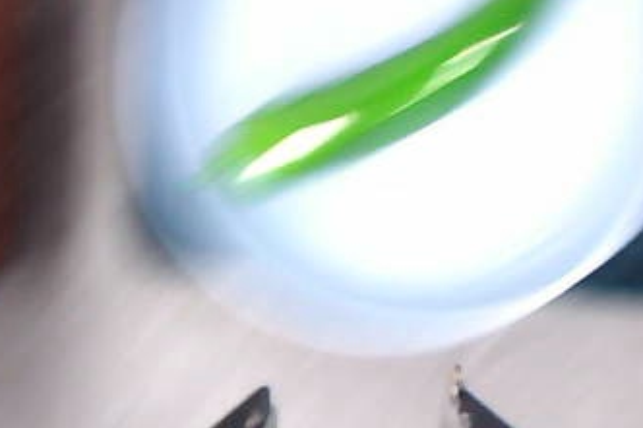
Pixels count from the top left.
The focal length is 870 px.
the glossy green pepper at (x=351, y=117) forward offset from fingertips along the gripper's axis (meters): 0.176
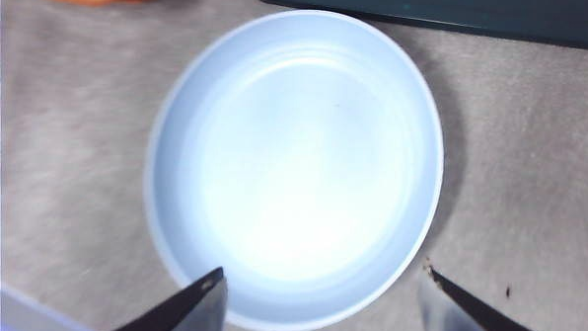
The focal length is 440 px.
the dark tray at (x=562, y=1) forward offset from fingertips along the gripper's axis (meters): 0.165
